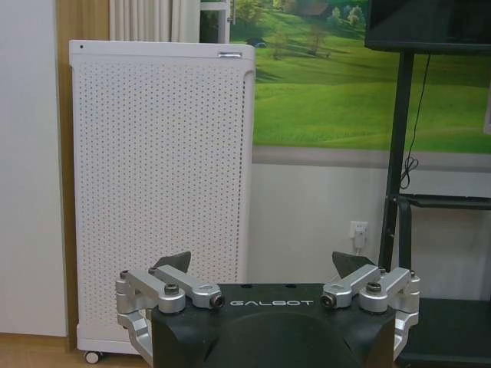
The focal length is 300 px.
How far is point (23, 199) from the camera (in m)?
0.979
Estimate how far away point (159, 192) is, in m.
0.930
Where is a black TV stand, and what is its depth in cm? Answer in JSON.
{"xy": [450, 336], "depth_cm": 112.4}
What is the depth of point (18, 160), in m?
0.963
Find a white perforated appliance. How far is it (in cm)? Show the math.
Position in the image: (163, 110)
Opposite edges: (75, 196), (249, 200)
Size in pixels = sqrt((249 - 75)**2 + (200 - 196)**2) = 174 px
Actual size ~ 54.7 cm
Distance = focal length * actual size / size in pixels = 300 * 54.7 / 174 = 94.3 cm
